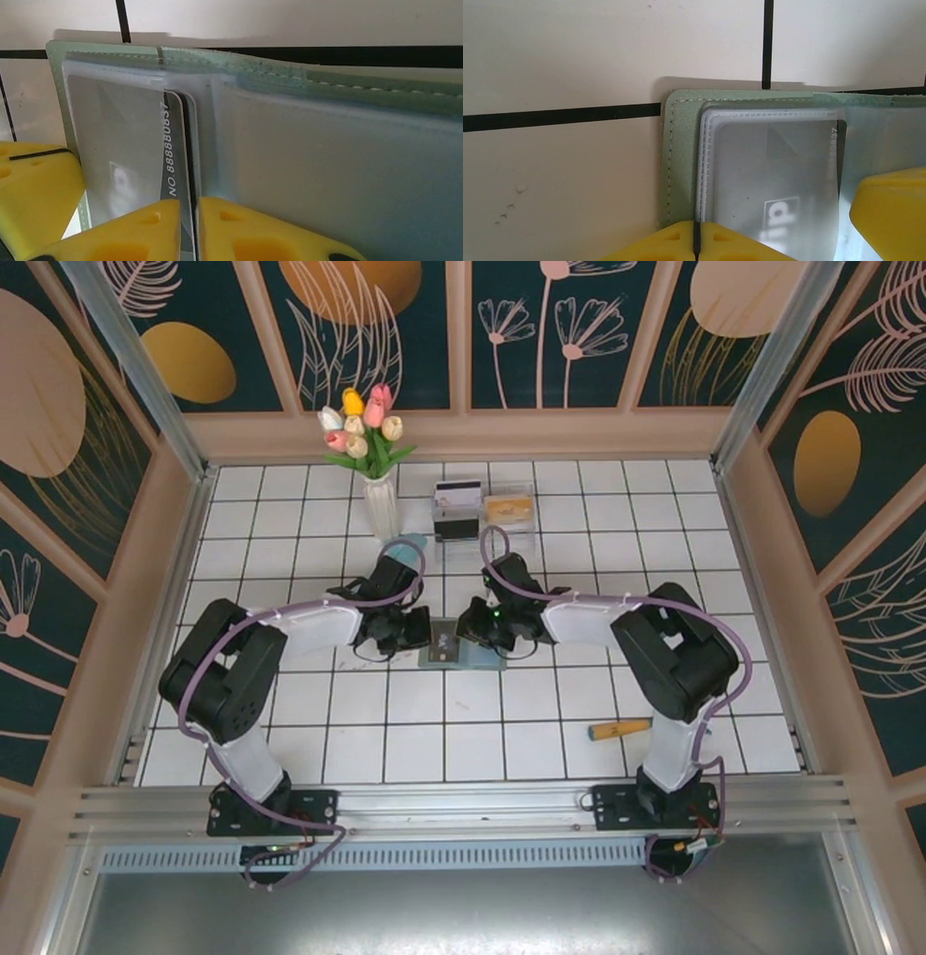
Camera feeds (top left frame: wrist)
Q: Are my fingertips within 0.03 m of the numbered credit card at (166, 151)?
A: Yep.
